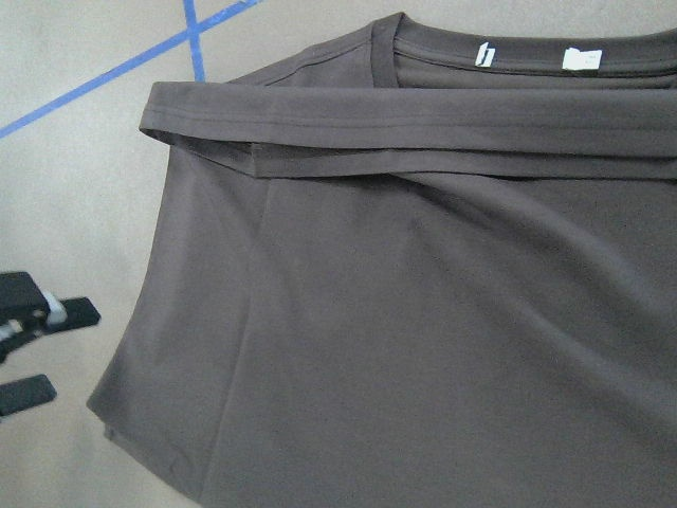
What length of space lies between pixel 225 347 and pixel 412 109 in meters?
0.206

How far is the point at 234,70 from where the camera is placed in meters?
0.377

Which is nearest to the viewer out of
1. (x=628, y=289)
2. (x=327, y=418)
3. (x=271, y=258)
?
(x=628, y=289)

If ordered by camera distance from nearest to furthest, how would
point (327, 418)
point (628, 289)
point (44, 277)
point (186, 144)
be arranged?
point (628, 289) → point (327, 418) → point (186, 144) → point (44, 277)

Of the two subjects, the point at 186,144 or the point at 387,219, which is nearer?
the point at 387,219

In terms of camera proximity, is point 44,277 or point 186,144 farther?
point 44,277

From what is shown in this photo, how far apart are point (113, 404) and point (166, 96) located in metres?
0.241

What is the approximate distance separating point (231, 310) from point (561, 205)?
0.740 feet

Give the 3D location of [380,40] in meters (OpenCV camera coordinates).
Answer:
(0.027, -0.141, 0.326)

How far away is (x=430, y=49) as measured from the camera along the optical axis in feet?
1.031

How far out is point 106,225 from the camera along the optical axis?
1.342 ft

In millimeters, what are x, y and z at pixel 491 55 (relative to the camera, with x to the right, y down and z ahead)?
(93, -121, 299)

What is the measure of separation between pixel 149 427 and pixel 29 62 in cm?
37.3

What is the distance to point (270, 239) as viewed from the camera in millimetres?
345

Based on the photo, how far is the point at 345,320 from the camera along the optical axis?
1.034ft

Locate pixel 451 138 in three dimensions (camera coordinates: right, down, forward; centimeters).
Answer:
(6.8, -7.0, 29.9)

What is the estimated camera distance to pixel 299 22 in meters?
0.357

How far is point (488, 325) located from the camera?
11.05 inches

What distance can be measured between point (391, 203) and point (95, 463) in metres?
0.305

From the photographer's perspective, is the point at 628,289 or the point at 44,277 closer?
the point at 628,289

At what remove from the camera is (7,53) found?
493 millimetres

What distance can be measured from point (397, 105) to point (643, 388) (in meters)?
0.212

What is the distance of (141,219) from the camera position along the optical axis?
0.395 metres
